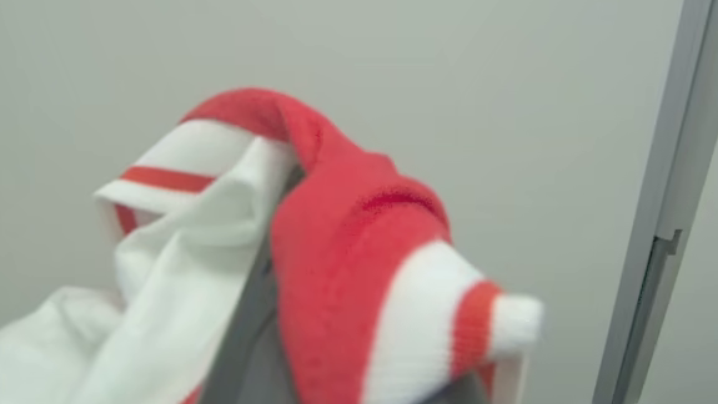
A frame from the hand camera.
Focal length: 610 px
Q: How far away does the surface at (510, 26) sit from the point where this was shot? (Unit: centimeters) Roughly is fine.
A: 46 cm.
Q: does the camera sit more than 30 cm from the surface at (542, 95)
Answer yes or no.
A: Yes.
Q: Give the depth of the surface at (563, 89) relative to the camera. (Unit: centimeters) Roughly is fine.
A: 49 cm.
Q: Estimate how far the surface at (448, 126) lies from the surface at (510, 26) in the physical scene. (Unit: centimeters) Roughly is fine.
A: 9 cm.
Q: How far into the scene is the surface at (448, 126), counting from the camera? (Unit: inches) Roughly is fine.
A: 20 in.
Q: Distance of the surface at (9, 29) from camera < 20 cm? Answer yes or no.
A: No.
